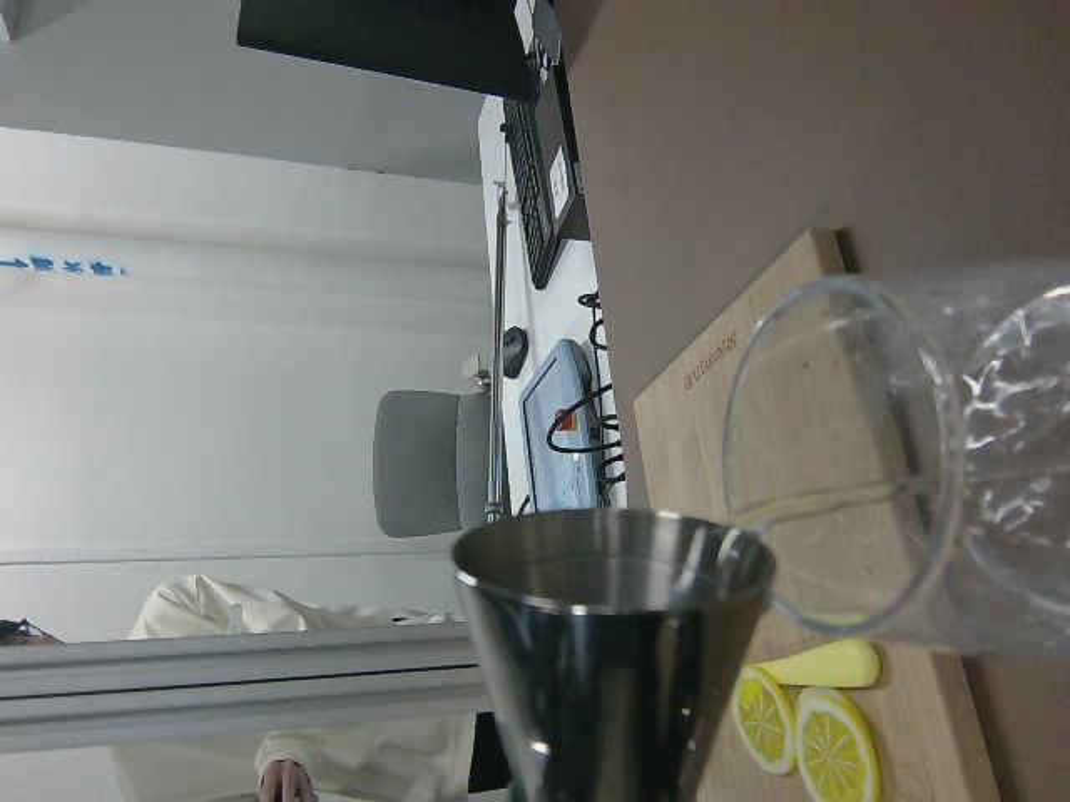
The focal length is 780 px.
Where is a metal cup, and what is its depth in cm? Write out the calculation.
Location: (604, 705)
Endpoints: (478, 654), (743, 654)
Span in the image = 743 - 478 = 265 px
Physical span ≈ 6.5 cm
Distance from the camera = focal length * physical span / span in the image = 780 * 6.5 / 265 = 19.1 cm
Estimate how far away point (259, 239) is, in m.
2.50
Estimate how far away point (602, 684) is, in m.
0.17
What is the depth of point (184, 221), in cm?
238.8
